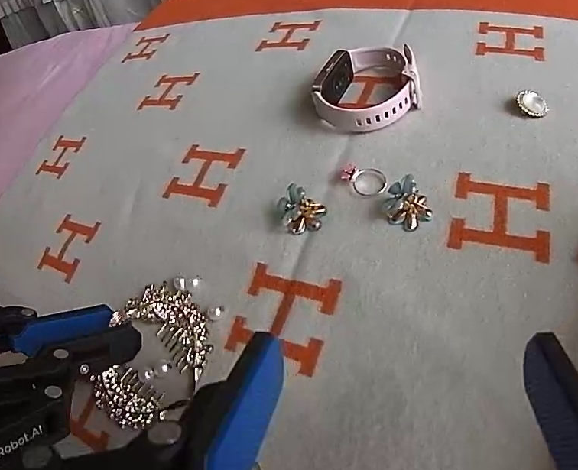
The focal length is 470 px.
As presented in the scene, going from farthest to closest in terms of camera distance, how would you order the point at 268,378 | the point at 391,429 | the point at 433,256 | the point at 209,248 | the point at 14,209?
the point at 14,209 → the point at 209,248 → the point at 433,256 → the point at 391,429 → the point at 268,378

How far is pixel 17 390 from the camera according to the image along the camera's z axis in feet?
0.483

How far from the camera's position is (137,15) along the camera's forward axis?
4.792ft

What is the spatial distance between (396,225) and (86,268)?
0.617 feet

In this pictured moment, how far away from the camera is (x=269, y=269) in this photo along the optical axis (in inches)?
8.77

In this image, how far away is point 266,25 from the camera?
377 millimetres

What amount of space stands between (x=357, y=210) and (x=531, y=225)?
0.083 m

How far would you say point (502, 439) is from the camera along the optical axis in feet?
0.468

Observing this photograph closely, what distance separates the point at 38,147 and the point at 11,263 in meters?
0.138

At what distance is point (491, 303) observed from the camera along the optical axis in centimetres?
17.3

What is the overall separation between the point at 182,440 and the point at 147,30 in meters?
0.488

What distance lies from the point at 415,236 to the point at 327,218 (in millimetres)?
45

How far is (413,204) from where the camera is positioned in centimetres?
20.9

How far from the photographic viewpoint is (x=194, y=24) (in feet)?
1.415

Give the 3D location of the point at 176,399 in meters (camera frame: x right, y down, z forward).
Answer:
(-0.054, 0.073, 0.199)

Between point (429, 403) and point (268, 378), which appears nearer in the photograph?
point (268, 378)

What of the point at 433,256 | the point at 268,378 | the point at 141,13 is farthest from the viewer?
the point at 141,13

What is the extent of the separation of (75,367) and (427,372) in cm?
14.5

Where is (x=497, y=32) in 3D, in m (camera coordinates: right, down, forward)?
(0.137, -0.141, 0.276)

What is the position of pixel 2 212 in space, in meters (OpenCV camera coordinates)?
(-0.257, -0.016, 0.358)

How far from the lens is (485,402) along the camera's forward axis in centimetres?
15.2

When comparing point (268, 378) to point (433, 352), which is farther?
point (433, 352)

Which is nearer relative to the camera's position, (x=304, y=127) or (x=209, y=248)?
(x=209, y=248)
